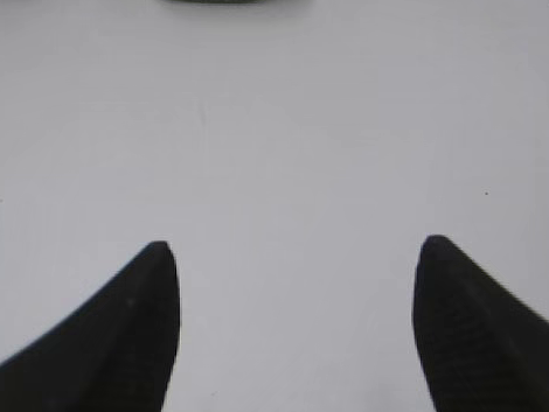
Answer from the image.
more distant: point 204,207 or point 279,376: point 204,207
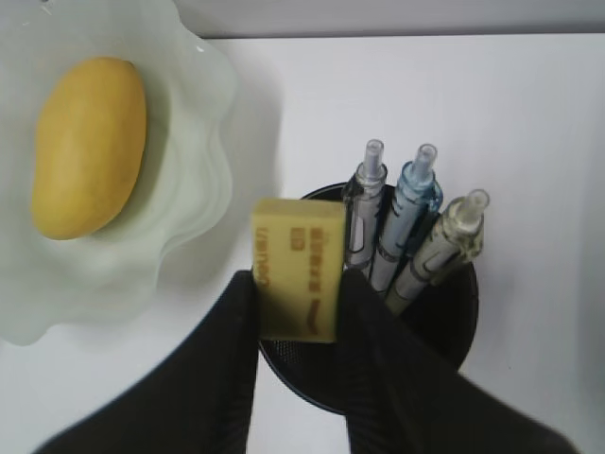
more distant: the pen holder at 442,320 or the eraser at 295,268: the pen holder
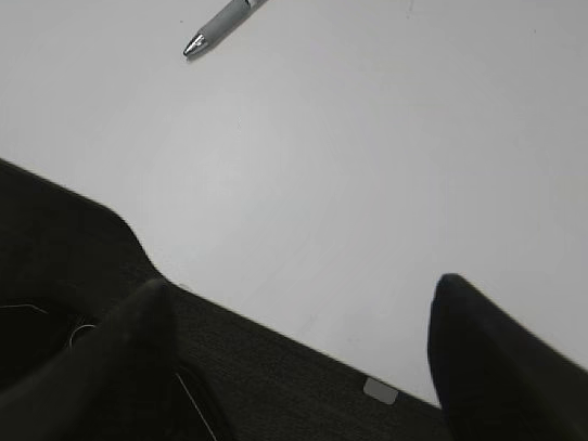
more distant: point 186,339 or the grey-gripped pen at 230,15: point 186,339
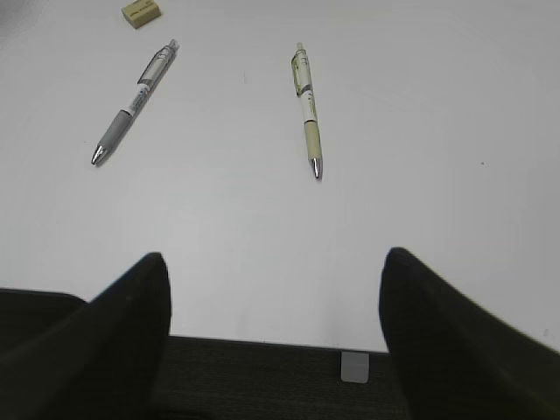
more distant: point 395,204 or point 527,25: point 527,25
